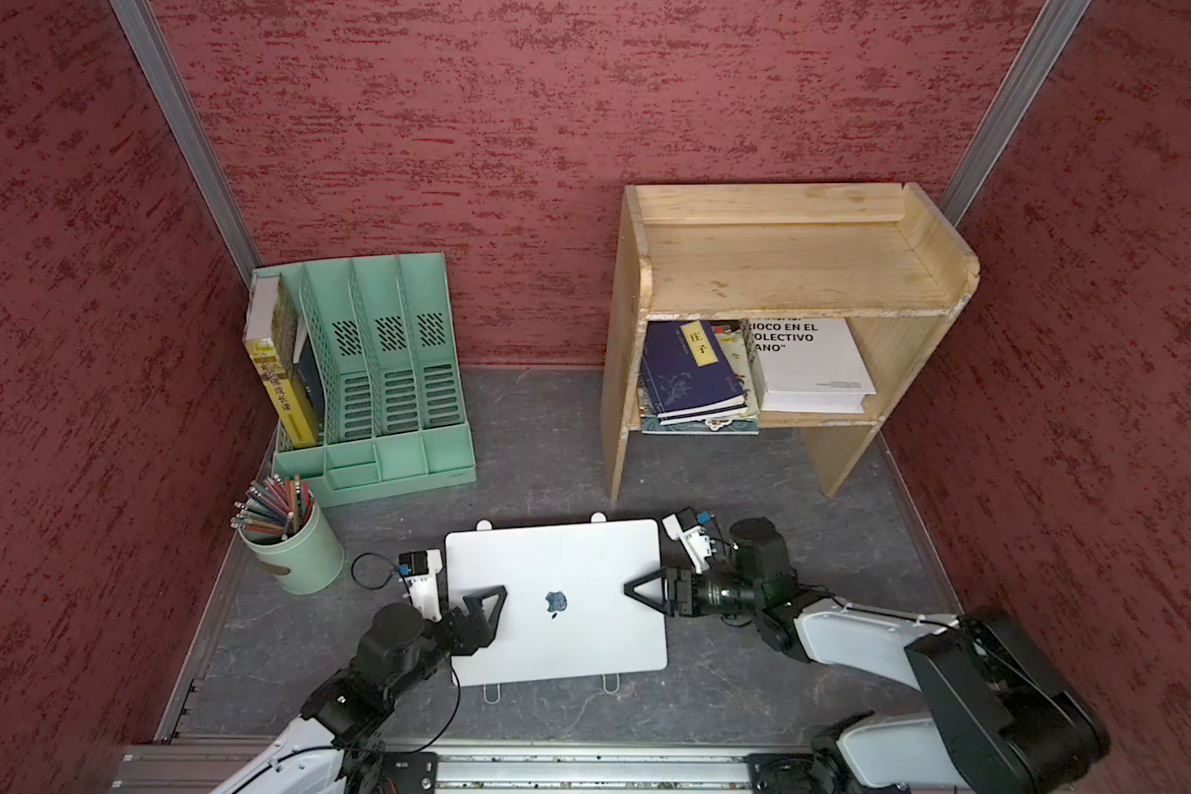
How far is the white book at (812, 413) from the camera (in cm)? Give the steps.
Edges: (761, 413), (862, 413)
True span ≈ 15.1 cm
Apparent span = 862 - 761 = 101 px
Focal length ≈ 590 px
Depth = focal length × true span / apparent span = 590 × 15.1 / 101 = 88.2 cm
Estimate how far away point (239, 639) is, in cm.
87.6
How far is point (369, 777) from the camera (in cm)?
66.3
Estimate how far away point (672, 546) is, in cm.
82.1
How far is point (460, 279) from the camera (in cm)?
108.8
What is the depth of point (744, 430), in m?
0.86
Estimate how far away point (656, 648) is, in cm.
82.9
